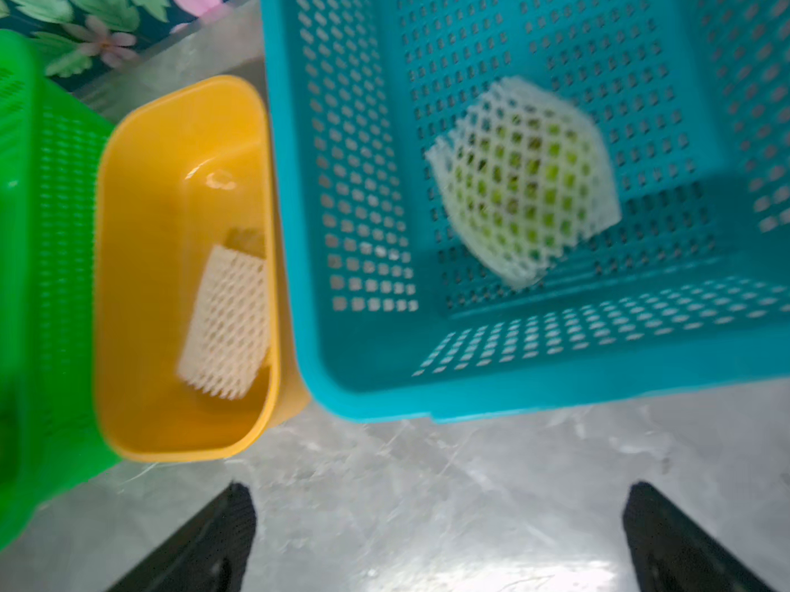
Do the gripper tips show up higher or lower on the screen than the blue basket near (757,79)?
lower

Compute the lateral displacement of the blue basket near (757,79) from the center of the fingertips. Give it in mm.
right by 166 millimetres

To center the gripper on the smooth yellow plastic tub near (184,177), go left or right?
left

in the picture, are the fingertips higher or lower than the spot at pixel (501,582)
higher

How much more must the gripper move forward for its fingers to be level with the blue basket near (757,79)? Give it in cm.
15.5 centimetres

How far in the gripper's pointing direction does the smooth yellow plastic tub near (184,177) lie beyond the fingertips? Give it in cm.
28.7 centimetres

